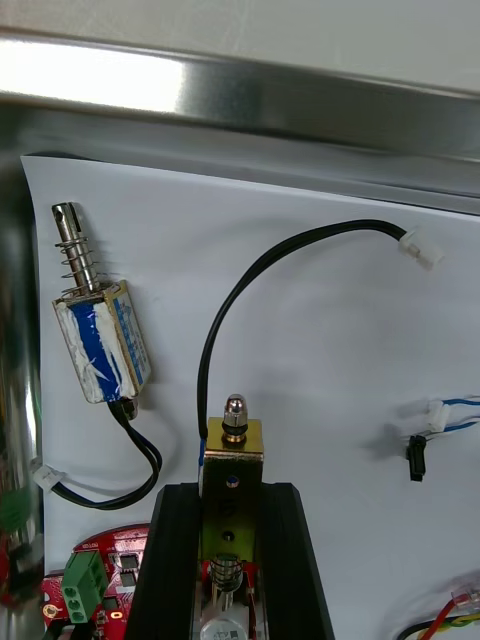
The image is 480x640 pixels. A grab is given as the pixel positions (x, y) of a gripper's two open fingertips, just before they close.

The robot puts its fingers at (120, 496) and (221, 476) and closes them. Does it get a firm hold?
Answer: No

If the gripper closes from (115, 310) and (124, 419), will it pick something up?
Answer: No

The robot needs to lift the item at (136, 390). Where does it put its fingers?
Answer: [[56, 381], [186, 353]]

